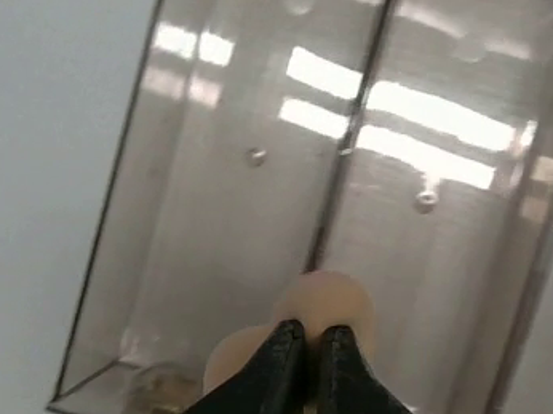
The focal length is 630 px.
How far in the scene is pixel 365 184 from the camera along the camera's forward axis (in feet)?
0.930

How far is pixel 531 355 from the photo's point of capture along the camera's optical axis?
0.899 ft

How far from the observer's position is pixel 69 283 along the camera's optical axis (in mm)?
299

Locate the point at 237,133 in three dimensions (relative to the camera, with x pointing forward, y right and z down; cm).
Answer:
(29.0, -1.7, -3.2)

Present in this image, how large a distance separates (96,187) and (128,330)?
0.219 ft

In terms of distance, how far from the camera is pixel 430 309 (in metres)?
0.280

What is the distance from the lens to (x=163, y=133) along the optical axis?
0.925 ft

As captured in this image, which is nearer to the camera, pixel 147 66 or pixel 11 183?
pixel 147 66

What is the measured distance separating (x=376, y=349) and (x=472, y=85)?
0.127 metres

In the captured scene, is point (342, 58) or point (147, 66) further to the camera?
point (342, 58)

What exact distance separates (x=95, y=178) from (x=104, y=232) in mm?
68

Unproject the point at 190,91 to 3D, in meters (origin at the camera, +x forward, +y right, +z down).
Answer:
(0.293, -0.037, -0.051)

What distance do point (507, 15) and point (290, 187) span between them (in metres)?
0.123

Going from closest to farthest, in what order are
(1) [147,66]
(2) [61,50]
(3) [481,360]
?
(1) [147,66] < (3) [481,360] < (2) [61,50]

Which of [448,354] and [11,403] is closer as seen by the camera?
[448,354]

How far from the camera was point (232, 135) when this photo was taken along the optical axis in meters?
0.291

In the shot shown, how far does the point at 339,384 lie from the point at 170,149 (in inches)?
8.19

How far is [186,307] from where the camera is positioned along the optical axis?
29.2 cm

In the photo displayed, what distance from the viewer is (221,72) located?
29.2cm

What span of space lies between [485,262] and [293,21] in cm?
13.8

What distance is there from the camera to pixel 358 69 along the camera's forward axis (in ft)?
0.935

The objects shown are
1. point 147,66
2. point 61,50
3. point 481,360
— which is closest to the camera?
point 147,66

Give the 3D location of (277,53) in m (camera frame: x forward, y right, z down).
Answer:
(0.289, 0.001, -0.068)
